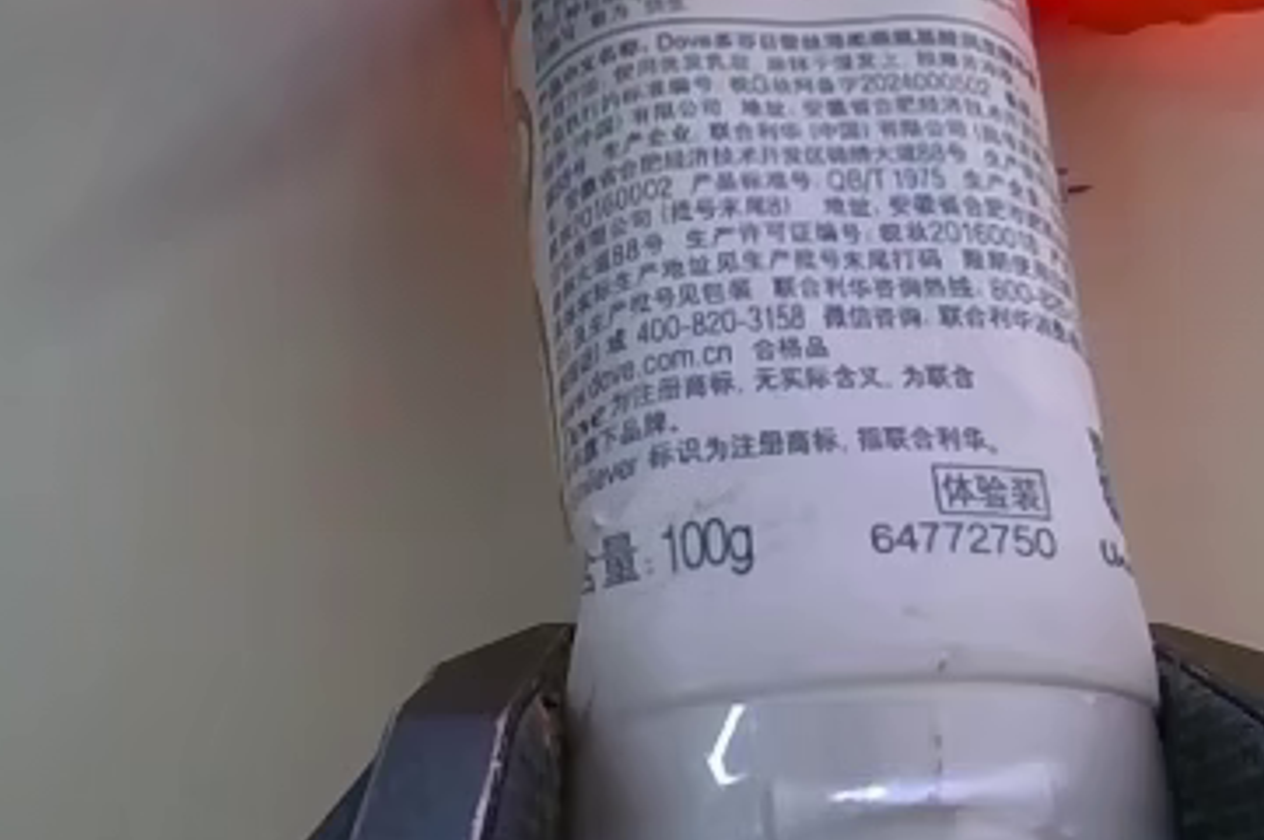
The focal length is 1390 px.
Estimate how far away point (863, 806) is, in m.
0.075
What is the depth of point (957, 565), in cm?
8.1
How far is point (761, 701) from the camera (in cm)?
7.8
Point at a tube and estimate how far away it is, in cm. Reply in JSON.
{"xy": [786, 281], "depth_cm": 8.7}
